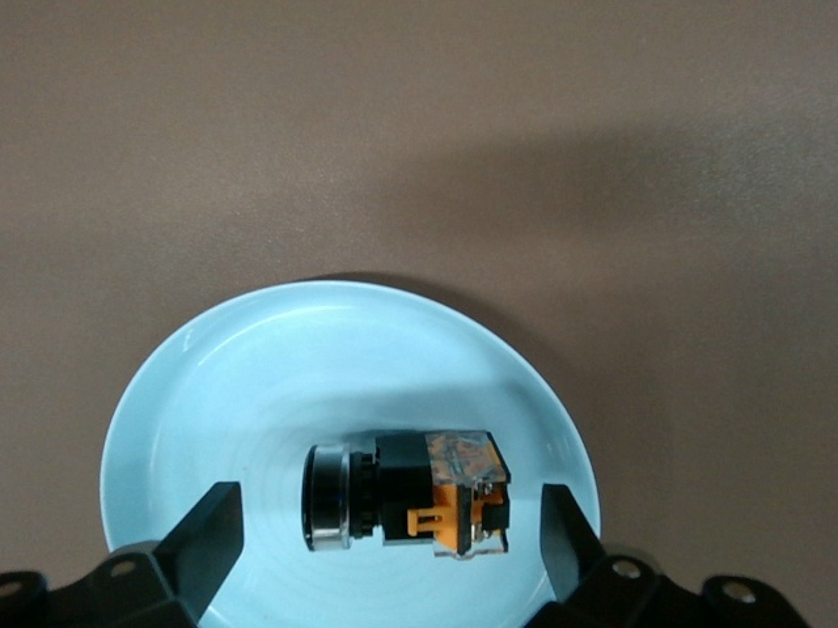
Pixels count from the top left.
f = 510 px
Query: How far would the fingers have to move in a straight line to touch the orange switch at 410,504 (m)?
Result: 0.009 m
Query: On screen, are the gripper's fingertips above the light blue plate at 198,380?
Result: no
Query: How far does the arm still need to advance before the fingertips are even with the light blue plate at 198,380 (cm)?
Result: 2.7 cm
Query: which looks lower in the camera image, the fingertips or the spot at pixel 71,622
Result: the spot at pixel 71,622
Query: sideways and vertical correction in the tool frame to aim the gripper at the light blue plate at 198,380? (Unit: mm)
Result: 73 mm to the left and 38 mm up
